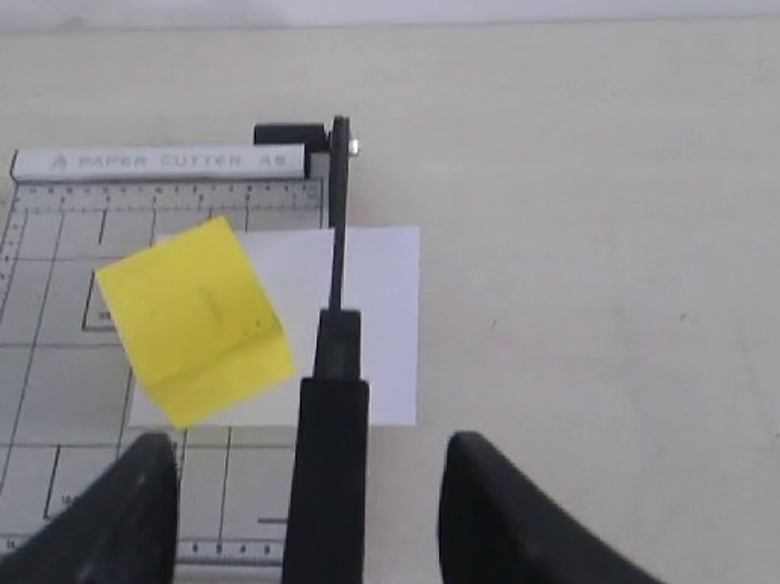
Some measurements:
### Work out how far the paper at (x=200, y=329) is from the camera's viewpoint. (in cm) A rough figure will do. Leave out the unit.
30

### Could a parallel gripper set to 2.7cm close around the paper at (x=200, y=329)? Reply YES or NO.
NO

